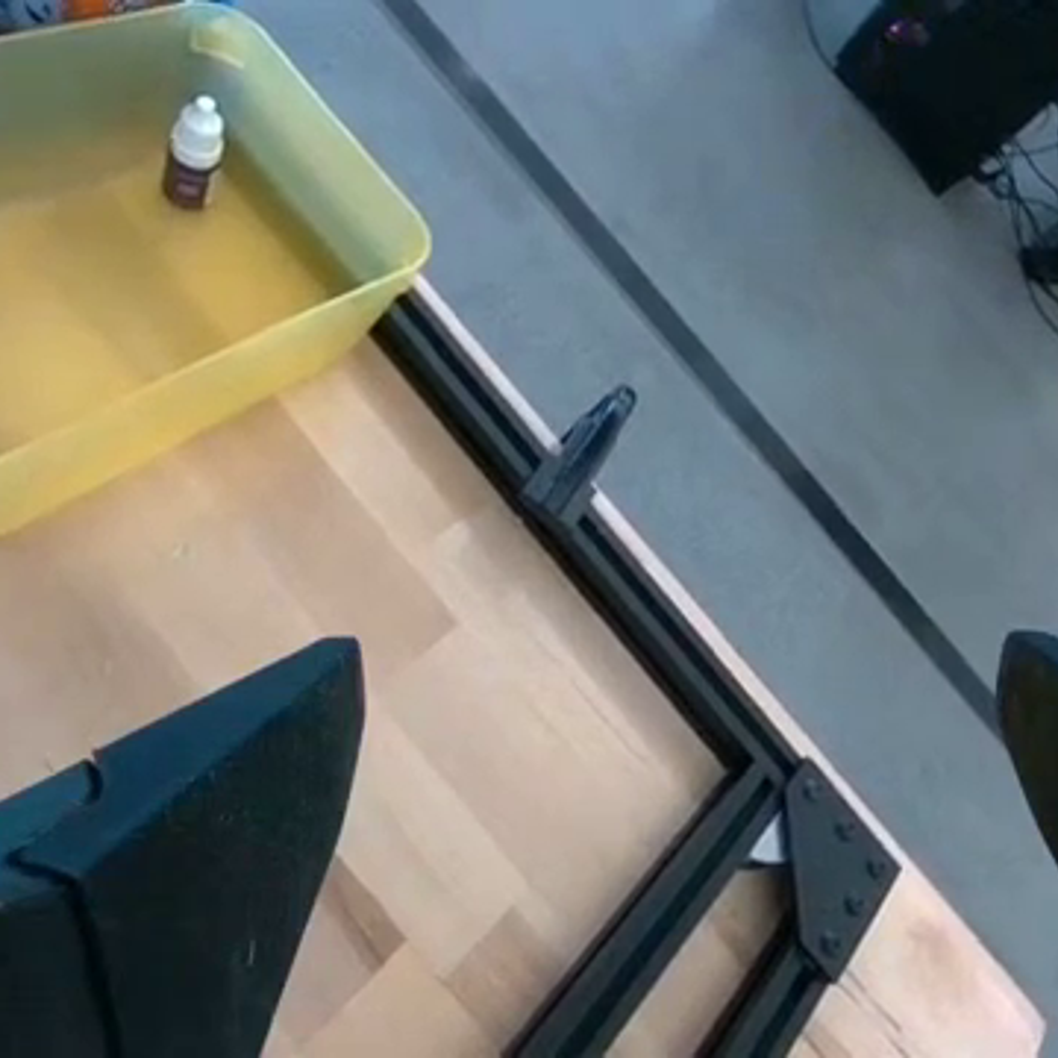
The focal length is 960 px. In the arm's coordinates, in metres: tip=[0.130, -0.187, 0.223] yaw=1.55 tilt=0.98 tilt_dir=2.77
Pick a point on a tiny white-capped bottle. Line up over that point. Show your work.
Tiny white-capped bottle: pixel (195, 154)
Where the gripper would land: (296, 929)
Gap right in the image ≈ -0.087 m
Gap up in the image ≈ 0.254 m
Image right, in the arm's axes = (cos(yaw), sin(yaw)) = (cos(1.55), sin(1.55)) = (0.021, 1.000)
Image up, in the arm's axes = (-sin(yaw), cos(yaw)) = (-1.000, 0.021)
Move = gap right × image right + gap up × image up = -0.087 × (0.021, 1.000) + 0.254 × (-1.000, 0.021) = (-0.256, -0.082) m
Goal = tip + move = (0.130, -0.187) + (-0.256, -0.082) = (-0.126, -0.269) m
Distance to move = √((-0.256)² + (-0.082)²) = 0.269 m
Lined up already (within 0.02 m)? 0.269 ≥ 0.02, so no
